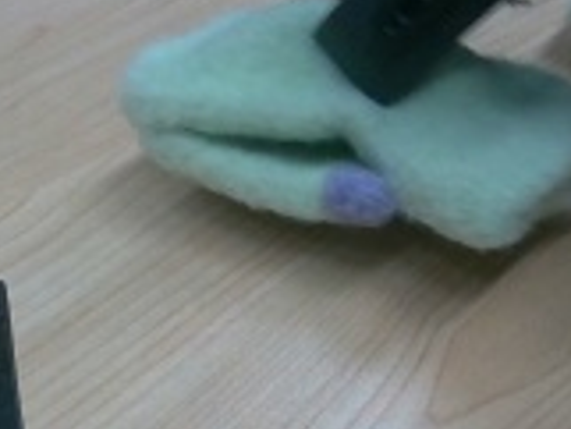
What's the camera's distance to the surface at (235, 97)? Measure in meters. Depth: 0.178 m.
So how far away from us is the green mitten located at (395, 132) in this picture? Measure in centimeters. Maybe 16.7 cm.
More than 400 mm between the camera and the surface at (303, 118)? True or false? False.
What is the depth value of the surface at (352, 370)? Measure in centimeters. 16.0 cm or so.
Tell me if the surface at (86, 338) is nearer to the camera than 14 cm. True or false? False.
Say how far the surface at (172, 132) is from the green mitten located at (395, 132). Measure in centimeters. 5.5 cm
